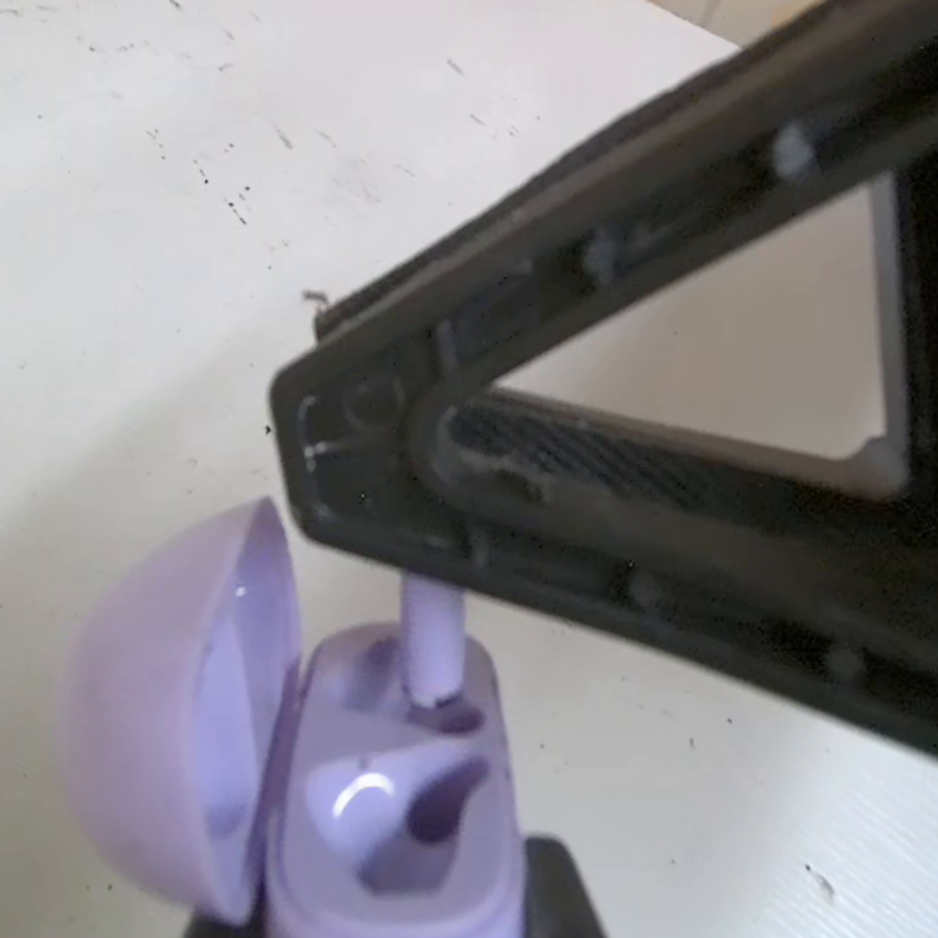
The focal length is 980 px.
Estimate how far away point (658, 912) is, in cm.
24.0
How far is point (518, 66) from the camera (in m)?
0.511
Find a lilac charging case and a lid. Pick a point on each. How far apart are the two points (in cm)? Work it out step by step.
Lilac charging case: pixel (267, 785), depth ~ 8.5 cm
Lid: pixel (188, 639), depth ~ 8.3 cm
Offset in the image plane ~ 1.4 cm
Depth offset = 8.5 - 8.3 = 0.2 cm
Straight-line distance = sqrt(offset in the image plane**2 + depth offset**2) = sqrt(1.4**2 + 0.2**2) = 1.4 cm
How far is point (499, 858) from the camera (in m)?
0.076
